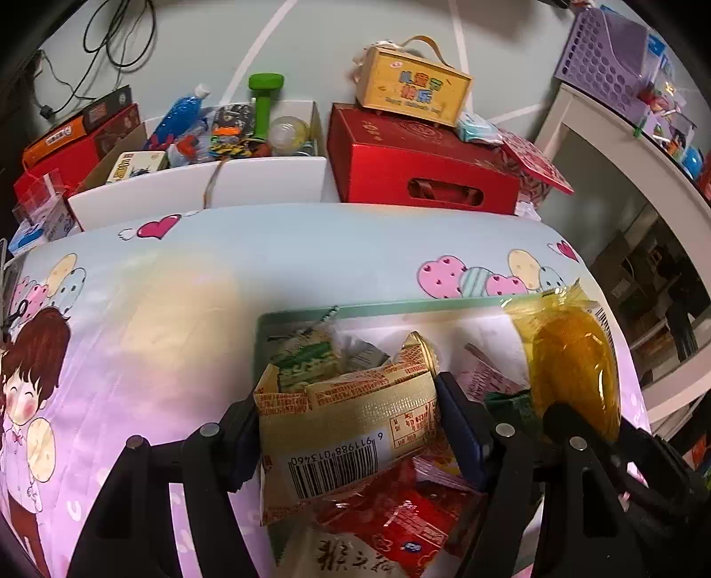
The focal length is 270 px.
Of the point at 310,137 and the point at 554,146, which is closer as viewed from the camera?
the point at 310,137

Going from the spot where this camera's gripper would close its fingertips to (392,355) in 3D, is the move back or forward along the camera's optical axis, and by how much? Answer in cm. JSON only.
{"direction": "forward", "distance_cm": 8.1}

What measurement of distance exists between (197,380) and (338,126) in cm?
45.1

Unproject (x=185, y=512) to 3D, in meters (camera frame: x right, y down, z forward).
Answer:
(-0.114, 0.139, 0.117)

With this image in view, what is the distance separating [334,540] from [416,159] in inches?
17.23

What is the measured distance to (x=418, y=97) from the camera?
0.402 metres

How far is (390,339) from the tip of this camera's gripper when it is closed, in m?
0.092

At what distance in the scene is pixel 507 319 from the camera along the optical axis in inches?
9.88

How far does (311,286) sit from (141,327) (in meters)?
0.160

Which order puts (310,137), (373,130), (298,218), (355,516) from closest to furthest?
(355,516) → (298,218) → (373,130) → (310,137)

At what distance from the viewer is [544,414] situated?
10.2cm

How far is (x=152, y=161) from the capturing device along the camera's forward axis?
32.1 cm

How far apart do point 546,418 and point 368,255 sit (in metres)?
0.216

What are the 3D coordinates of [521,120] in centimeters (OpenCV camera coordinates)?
(46.2, -51.4, 52.0)

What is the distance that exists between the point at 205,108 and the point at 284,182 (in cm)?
36.6

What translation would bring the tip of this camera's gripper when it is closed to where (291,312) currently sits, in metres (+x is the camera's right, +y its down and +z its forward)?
(-0.044, -0.030, 0.060)

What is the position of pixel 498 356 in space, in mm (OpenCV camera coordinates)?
(134, 47, 225)

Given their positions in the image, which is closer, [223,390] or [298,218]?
[223,390]

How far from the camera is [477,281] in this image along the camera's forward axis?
277mm

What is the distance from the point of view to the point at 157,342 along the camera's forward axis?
181 mm

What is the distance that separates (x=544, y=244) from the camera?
13.39 inches

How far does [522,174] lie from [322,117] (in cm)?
45.4

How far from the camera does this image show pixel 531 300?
107mm

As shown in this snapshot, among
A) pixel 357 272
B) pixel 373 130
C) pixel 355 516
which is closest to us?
pixel 355 516

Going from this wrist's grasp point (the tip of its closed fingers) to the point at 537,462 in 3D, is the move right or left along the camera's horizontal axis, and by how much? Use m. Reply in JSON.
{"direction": "right", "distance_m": 0.056}

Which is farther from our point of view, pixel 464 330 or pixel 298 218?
pixel 298 218

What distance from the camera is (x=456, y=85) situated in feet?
1.225
